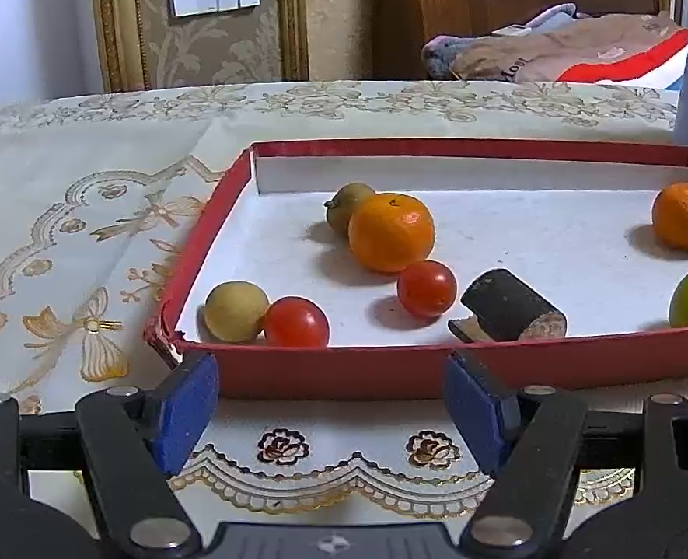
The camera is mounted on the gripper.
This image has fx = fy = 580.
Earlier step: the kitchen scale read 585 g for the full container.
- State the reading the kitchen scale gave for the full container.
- The kitchen scale read 585 g.
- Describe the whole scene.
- A shallow box with red edges and a white inside sits on a table covered with a cream cloth decorated with gold patterns. It holds orange, red and greenish round fruits or vegetables, along with a dark cylindrical piece with a rough, pale end. Two gripper fingers with blue pads reach in from the bottom, and a patterned wall panel and folded fabric are visible behind the table.
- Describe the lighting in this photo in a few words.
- Bright, fairly even indoor light.
- Distance, the yellowish fruit located at x=235, y=312 to the red tray located at x=609, y=361? Don't use digits.
- Sixteen centimetres
